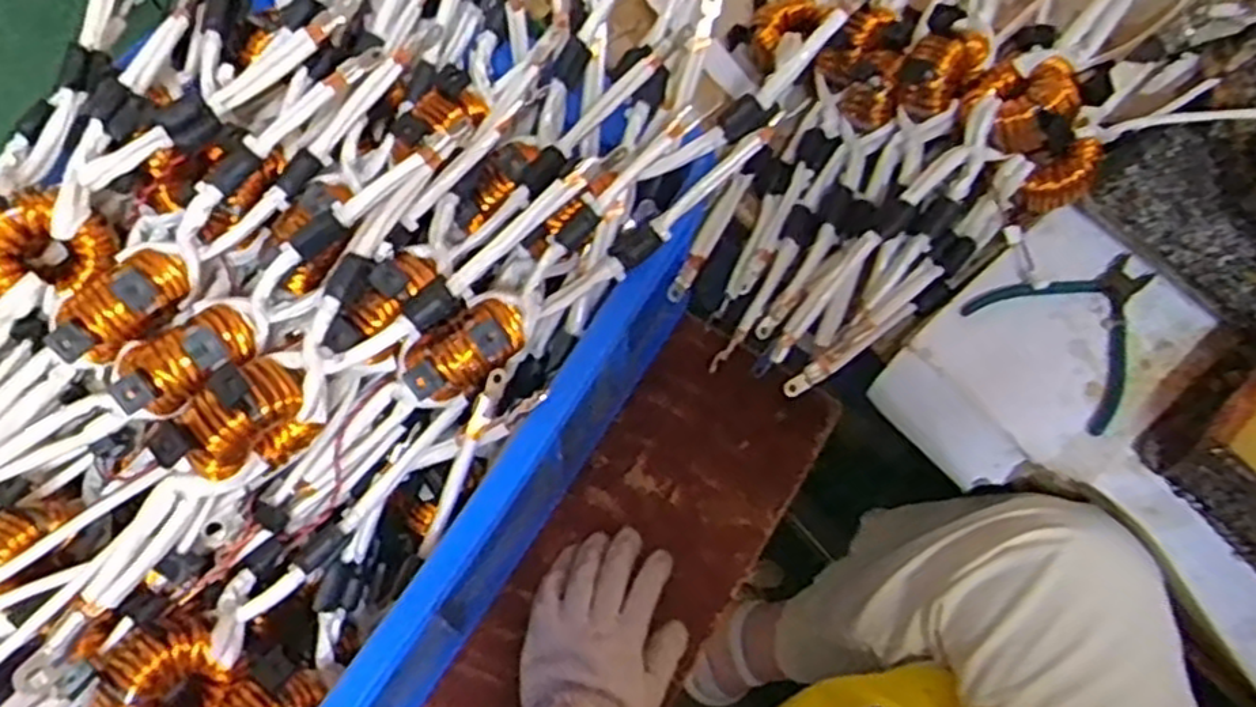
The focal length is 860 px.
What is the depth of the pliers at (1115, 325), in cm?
64.2
